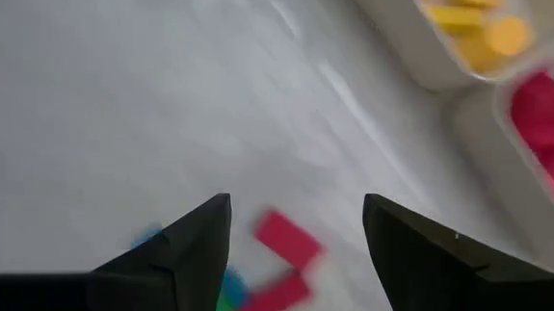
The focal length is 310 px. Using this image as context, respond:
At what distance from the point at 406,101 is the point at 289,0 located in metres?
0.147

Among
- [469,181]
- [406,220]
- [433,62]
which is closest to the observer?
[406,220]

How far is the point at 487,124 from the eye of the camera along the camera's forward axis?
238 millimetres

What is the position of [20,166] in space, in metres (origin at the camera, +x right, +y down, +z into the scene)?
(-0.253, 0.010, 0.302)

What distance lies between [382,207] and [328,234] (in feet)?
0.702

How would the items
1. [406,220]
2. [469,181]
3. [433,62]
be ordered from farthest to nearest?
[469,181]
[433,62]
[406,220]

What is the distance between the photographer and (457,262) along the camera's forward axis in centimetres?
6.2

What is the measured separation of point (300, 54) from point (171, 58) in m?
0.124

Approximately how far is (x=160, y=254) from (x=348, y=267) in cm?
26.4

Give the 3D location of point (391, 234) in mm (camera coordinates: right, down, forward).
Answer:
(32, 22, 87)

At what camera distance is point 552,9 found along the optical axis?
26.9 cm

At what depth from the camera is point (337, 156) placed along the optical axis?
11.69 inches

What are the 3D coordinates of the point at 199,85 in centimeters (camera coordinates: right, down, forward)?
(-7.4, -6.8, 30.0)

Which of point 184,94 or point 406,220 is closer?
point 406,220

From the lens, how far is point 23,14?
0.304 m

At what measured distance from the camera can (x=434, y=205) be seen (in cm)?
29.5

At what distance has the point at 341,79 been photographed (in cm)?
29.7

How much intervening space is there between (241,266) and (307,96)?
0.566 ft

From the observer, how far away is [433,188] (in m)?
0.295

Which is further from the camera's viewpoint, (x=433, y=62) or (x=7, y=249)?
(x=7, y=249)

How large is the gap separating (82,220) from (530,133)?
415 mm

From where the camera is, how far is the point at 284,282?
28.6 centimetres
